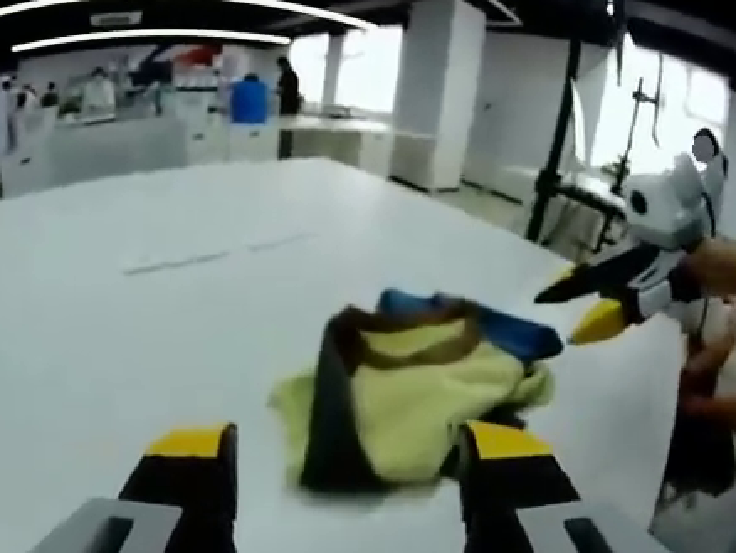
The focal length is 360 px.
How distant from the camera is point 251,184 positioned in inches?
31.22

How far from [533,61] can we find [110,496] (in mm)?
5047

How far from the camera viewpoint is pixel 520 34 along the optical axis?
11.729ft

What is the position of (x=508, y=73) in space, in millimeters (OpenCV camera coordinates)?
(1887, -2657, 3874)

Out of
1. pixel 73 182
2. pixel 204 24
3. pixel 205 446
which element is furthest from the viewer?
pixel 204 24

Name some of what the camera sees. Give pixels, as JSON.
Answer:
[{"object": "white table", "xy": [29, 335]}]

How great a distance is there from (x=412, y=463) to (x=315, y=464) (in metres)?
0.063

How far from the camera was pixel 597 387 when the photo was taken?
0.323 metres

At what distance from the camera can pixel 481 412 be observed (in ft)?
0.828

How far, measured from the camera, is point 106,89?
3.758 meters

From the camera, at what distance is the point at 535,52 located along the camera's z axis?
3525mm

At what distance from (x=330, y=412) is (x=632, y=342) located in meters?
0.462

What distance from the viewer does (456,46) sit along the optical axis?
3438 millimetres

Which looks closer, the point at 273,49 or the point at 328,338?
the point at 328,338

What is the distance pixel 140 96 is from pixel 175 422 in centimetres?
612.4

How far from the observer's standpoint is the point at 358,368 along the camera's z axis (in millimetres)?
279

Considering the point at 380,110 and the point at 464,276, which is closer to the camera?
the point at 464,276

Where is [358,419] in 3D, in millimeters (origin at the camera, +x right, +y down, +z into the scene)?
(-6, 100, 236)
